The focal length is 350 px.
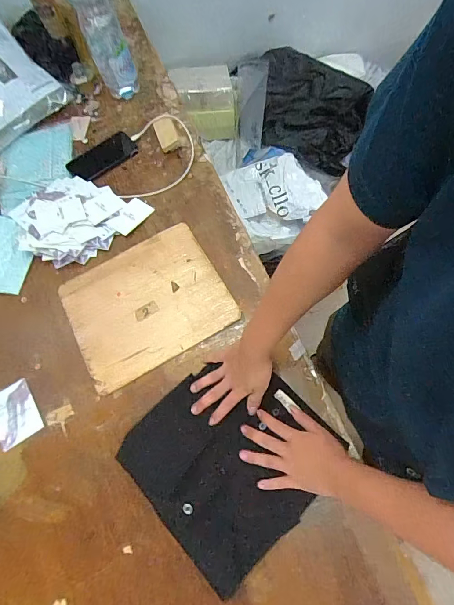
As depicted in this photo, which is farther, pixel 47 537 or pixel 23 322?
pixel 23 322

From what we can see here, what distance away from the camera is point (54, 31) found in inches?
32.45

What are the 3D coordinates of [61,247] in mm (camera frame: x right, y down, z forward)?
(-321, -111, 714)

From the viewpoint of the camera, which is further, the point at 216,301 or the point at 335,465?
the point at 216,301

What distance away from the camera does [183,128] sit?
822mm

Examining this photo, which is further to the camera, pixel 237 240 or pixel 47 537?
pixel 237 240

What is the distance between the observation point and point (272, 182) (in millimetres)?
1054

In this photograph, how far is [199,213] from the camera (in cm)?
75.4

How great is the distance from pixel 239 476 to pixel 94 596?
10.12 inches

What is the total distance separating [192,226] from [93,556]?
0.583 metres

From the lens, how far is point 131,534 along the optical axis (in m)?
0.552

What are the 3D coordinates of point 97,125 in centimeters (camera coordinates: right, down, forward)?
(-31.1, -43.4, 87.4)

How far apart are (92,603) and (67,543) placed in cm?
8.8

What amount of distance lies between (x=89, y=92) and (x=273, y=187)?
544 mm

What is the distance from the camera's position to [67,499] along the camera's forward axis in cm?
57.6

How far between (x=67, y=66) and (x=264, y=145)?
62.3cm

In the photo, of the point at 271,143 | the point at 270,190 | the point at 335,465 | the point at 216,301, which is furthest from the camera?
the point at 271,143

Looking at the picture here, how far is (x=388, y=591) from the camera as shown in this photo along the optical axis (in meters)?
0.485

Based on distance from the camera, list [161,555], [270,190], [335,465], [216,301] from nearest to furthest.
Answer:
[335,465]
[161,555]
[216,301]
[270,190]

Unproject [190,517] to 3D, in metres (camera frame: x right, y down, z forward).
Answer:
(-0.051, 0.313, 0.528)

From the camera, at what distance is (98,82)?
0.909 metres

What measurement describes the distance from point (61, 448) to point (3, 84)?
808mm

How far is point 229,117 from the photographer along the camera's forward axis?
1266mm
